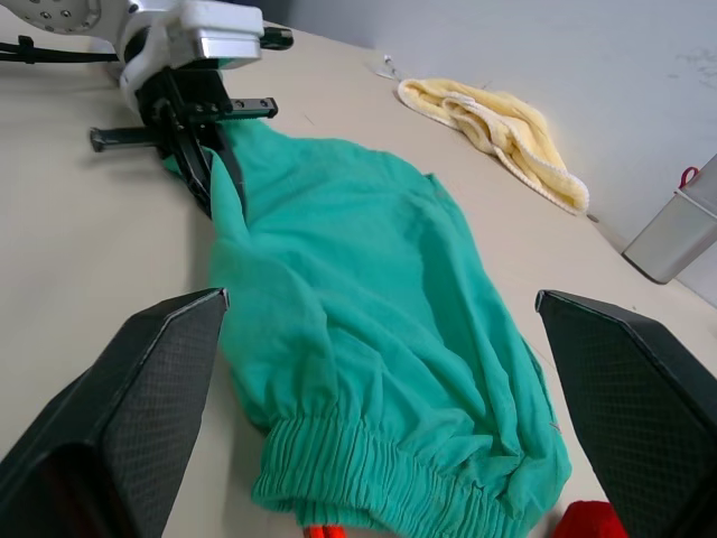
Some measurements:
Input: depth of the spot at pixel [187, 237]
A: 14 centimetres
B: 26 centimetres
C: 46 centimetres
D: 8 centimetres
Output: B
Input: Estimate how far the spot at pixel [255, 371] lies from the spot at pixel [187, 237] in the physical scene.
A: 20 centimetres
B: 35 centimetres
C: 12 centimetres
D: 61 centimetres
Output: C
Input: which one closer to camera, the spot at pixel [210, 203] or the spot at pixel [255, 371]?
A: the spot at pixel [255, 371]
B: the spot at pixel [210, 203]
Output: A
